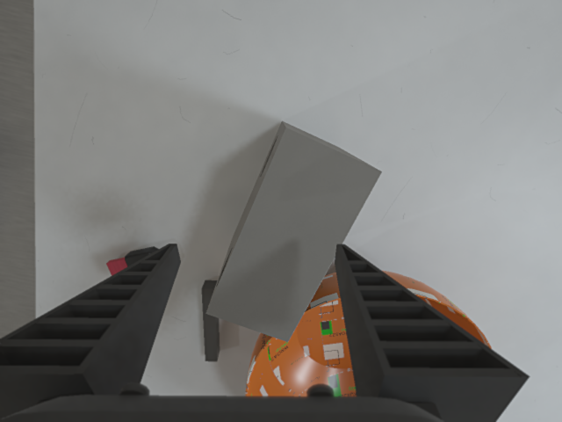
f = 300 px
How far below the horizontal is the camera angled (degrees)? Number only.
72
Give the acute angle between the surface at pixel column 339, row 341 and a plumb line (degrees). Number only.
90
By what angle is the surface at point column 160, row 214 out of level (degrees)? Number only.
0
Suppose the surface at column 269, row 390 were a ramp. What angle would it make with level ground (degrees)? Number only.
65
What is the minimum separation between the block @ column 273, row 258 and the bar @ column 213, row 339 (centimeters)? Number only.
4.4
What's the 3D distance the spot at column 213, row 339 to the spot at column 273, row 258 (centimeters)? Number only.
16.4
